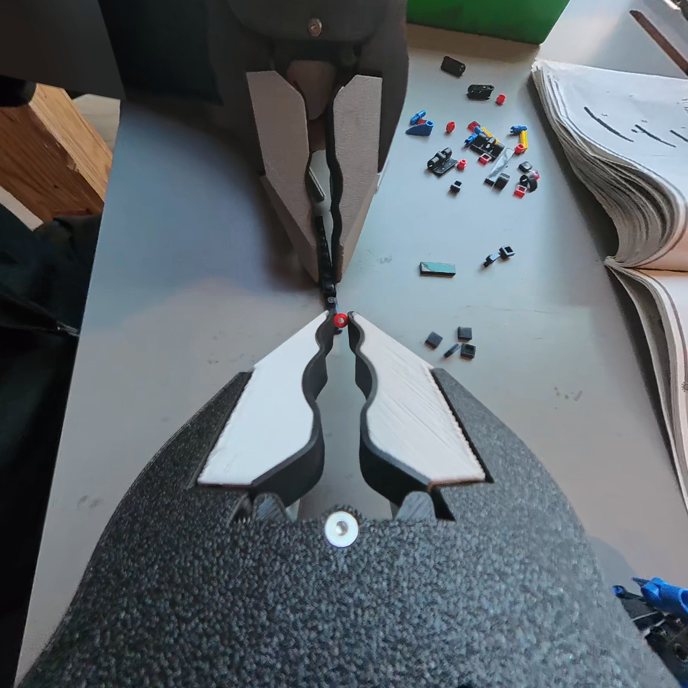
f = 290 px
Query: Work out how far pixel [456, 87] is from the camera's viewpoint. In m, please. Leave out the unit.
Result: 0.280
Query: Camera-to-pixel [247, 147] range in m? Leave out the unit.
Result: 0.141
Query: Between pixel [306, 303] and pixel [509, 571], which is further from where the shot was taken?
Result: pixel [306, 303]
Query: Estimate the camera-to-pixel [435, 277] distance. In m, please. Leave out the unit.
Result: 0.197
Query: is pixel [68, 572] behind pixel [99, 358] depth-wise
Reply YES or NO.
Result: NO
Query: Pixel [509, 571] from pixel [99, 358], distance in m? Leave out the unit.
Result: 0.197
